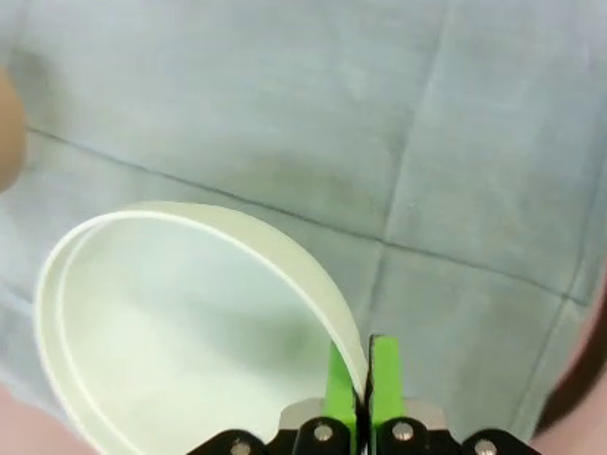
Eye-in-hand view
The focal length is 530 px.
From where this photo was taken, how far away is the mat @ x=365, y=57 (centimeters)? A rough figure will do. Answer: Approx. 20 cm.
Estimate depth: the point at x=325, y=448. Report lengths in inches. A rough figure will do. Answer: Approx. 4 in.
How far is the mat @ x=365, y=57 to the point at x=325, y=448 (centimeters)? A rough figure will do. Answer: Approx. 15 cm.
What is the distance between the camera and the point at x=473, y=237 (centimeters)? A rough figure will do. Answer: Approx. 20 cm.
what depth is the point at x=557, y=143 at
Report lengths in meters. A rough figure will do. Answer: Approx. 0.18 m.
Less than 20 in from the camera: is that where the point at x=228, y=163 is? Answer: Yes.
